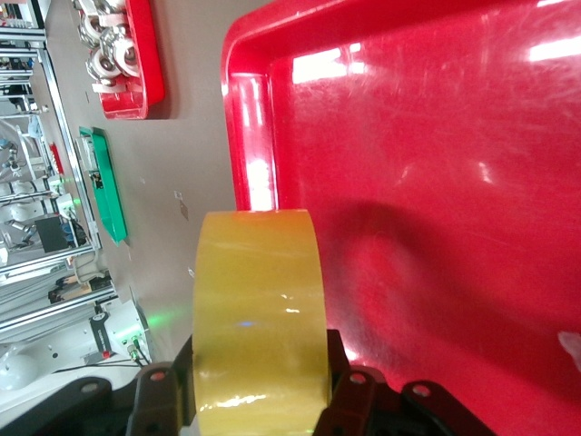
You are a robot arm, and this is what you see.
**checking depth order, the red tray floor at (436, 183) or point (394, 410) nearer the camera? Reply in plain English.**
The nearer one is point (394, 410).

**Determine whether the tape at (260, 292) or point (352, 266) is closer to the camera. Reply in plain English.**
Going with the tape at (260, 292).

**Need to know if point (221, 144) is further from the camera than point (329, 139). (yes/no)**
yes

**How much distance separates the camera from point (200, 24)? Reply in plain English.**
About 33.4cm from the camera.

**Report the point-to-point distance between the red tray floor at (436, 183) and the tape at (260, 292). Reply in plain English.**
Just about 10.5cm.

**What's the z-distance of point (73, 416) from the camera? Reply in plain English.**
The depth is 9.8cm.

